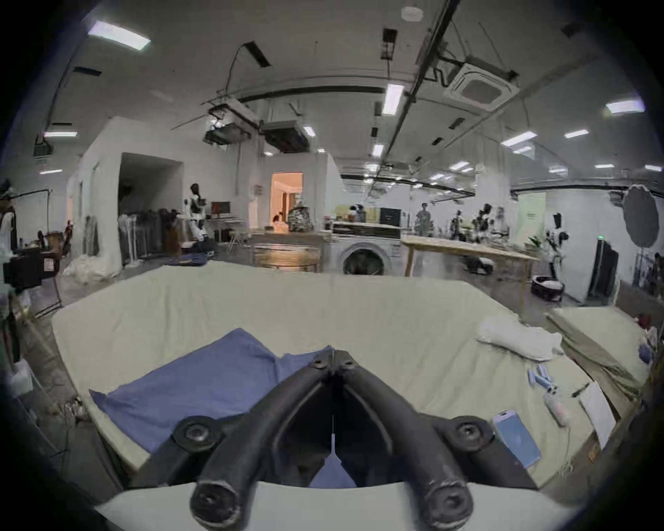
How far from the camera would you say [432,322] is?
62.4 cm

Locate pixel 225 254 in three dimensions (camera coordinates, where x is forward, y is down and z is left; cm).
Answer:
(408.2, -24.6, 244.0)

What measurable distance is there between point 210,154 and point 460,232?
8427 millimetres

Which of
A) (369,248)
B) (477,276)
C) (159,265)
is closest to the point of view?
(369,248)

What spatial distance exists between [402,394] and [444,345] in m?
0.240

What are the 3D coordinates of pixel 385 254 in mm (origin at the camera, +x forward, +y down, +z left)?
(1609, -96, -446)

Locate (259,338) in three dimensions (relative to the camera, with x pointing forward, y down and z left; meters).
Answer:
(0.506, 0.205, 0.205)

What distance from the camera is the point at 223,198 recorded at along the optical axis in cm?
548.9

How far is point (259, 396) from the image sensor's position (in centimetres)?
31.7

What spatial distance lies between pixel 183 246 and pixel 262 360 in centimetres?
405.7

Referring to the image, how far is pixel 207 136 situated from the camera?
14.457 ft

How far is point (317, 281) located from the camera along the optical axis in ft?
3.285

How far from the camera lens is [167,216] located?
3.468 m

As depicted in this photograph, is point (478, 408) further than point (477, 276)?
No

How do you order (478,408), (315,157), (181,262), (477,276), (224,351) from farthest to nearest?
(315,157) > (477,276) > (181,262) > (224,351) > (478,408)

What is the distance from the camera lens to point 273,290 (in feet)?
2.794

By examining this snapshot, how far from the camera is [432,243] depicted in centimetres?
158.4

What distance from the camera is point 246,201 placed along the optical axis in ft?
19.151

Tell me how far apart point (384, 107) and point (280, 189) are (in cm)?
443.9

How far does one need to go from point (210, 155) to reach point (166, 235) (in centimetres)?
279.3

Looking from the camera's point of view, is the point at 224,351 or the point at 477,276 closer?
the point at 224,351

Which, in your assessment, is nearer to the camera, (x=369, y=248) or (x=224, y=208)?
(x=369, y=248)

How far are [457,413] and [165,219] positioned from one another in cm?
543.9
